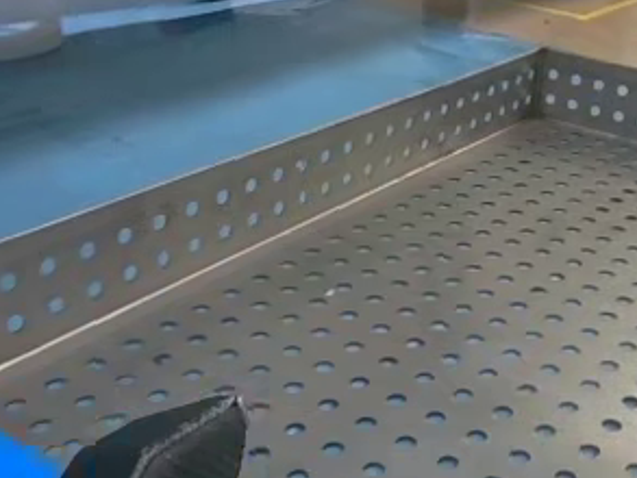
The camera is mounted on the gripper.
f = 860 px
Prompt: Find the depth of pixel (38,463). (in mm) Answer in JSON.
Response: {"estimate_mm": 152}

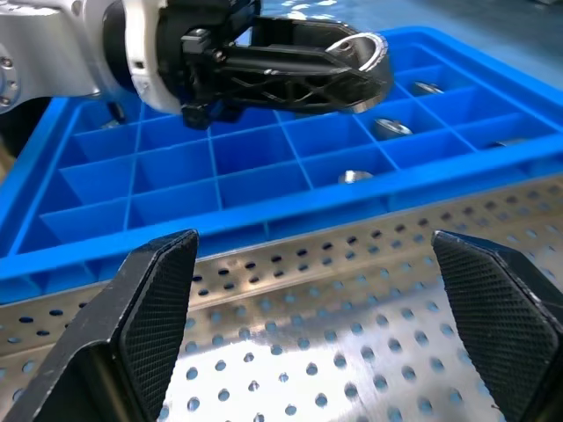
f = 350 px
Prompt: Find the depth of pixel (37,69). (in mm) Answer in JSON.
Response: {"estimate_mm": 169}

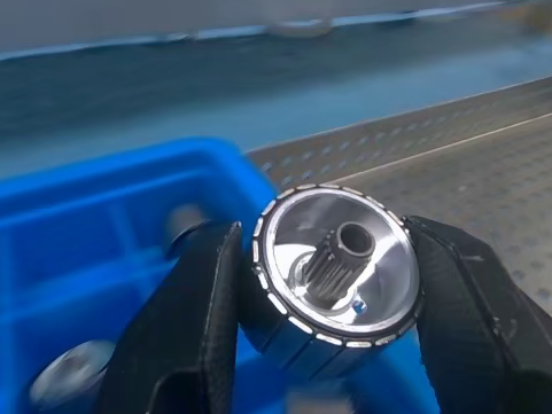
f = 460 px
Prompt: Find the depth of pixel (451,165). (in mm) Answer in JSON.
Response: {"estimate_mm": 343}

